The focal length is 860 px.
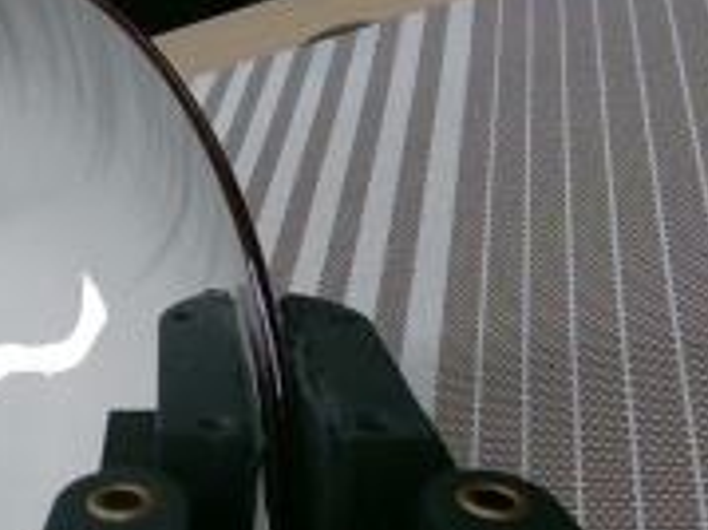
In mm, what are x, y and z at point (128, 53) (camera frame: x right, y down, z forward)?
(-31, -29, 115)

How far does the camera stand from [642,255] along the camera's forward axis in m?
0.275

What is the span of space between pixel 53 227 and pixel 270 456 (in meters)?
0.083

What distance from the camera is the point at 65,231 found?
0.481ft

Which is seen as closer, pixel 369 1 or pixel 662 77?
pixel 662 77

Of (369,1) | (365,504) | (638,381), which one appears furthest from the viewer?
(369,1)

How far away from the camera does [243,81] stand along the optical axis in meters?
0.452

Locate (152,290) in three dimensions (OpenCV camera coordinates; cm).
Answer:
(-3.2, 0.4, 13.2)

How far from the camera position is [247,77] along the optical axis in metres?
0.452

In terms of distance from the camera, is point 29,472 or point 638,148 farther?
point 638,148

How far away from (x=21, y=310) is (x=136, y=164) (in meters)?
0.042

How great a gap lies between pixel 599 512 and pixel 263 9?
1.244 ft

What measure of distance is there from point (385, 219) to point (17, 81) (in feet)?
0.651

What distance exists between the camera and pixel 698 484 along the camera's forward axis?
0.215m

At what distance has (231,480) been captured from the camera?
73 mm

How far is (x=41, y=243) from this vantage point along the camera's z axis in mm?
151

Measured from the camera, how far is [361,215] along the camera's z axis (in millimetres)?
332

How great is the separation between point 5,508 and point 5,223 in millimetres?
53

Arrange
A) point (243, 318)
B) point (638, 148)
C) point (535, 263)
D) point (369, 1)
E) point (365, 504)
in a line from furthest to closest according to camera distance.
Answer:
point (369, 1) → point (638, 148) → point (535, 263) → point (243, 318) → point (365, 504)

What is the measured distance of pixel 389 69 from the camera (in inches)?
16.03

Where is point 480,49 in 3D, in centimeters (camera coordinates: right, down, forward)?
(5.2, -9.2, 39.2)

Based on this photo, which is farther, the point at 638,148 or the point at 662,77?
the point at 662,77
